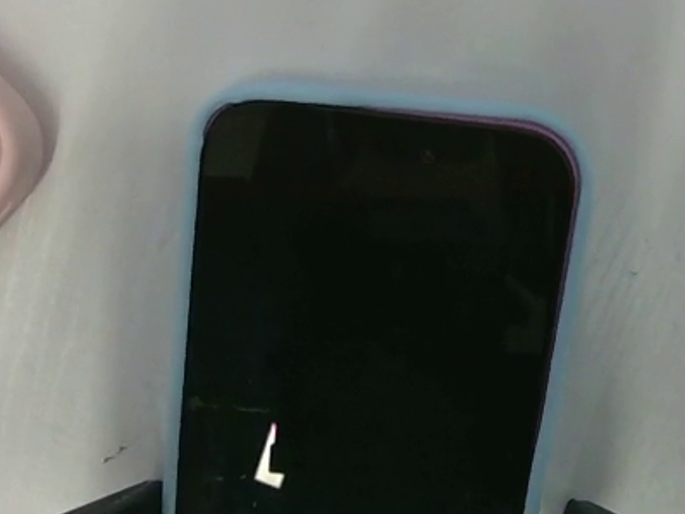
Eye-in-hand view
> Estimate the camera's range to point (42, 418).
approx. 14.9 centimetres
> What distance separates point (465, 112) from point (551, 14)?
approx. 2.3 centimetres
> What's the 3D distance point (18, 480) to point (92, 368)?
approx. 3.4 centimetres
